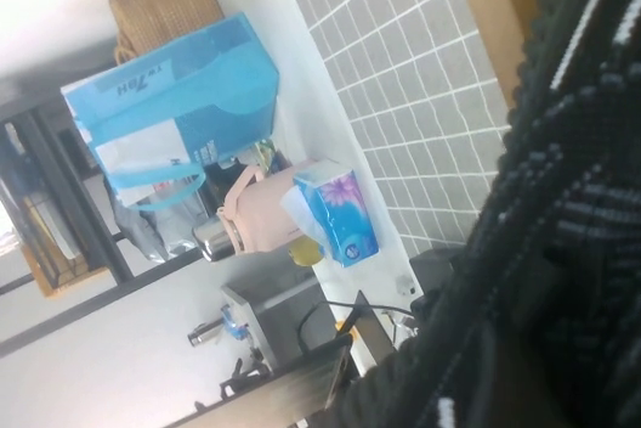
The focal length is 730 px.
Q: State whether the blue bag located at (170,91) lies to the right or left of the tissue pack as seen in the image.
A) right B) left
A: B
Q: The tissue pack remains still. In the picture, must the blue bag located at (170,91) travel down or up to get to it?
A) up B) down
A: B
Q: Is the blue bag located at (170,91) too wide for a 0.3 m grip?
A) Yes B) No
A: B
